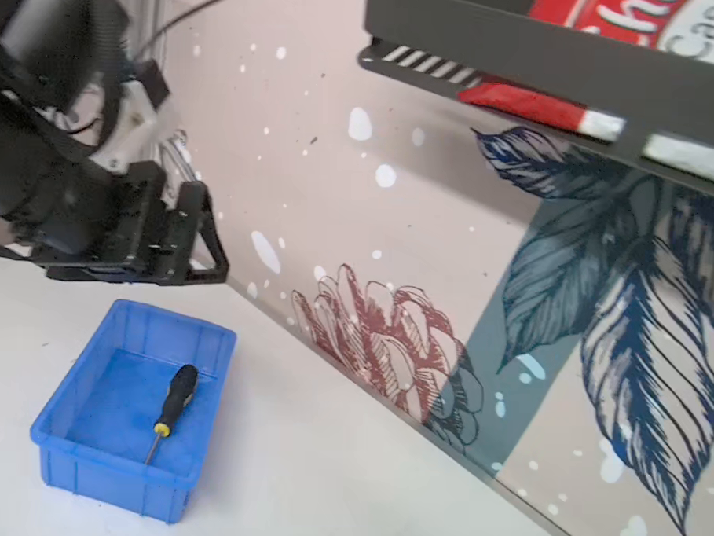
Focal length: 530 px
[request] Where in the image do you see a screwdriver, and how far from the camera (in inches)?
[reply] (175, 403), 18.4 inches
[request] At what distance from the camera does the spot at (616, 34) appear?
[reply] 14.5 inches.
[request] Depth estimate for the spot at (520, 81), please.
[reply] 14.9 inches.
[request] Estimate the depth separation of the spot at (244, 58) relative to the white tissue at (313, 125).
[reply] Not found.
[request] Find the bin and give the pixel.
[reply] (108, 484)
